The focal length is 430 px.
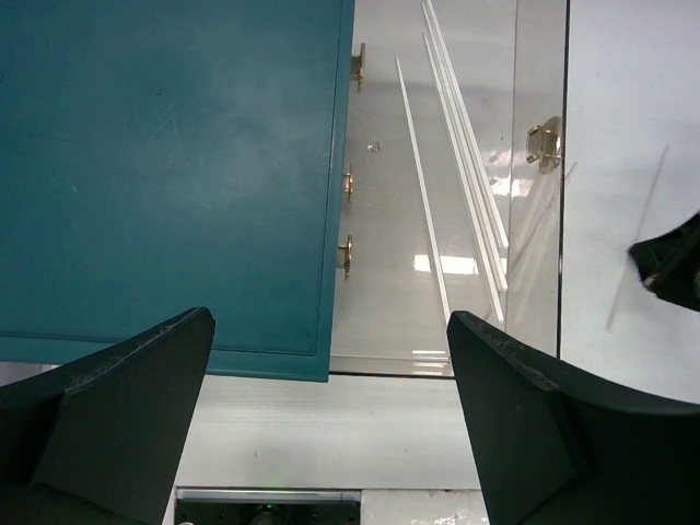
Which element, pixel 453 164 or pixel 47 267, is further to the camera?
pixel 453 164

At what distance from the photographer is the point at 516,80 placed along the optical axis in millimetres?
499

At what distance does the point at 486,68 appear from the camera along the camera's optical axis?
1.638 feet

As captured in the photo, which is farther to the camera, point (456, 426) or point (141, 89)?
point (456, 426)

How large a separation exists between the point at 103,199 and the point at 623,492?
0.27 metres

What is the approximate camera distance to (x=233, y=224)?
251 mm

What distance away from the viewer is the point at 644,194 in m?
0.50

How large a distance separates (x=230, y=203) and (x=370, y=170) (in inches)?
10.47

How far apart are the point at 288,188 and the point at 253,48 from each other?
89 mm

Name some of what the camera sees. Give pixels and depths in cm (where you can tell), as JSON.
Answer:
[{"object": "chest", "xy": [165, 164], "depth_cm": 25.2}, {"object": "gold handle", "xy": [544, 143], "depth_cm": 39.7}, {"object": "drawer", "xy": [536, 242]}]

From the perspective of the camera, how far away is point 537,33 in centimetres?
50.3

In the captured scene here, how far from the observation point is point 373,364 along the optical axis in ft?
1.56

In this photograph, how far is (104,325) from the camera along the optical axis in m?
0.25

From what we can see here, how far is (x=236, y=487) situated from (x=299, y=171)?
380 millimetres

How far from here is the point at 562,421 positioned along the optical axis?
0.07 metres

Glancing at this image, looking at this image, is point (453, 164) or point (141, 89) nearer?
point (141, 89)

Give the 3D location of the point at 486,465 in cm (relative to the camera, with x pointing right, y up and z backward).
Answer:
(3.7, -5.2, -11.2)

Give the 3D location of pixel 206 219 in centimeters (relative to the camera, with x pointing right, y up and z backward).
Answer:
(-8.2, 2.9, -25.1)
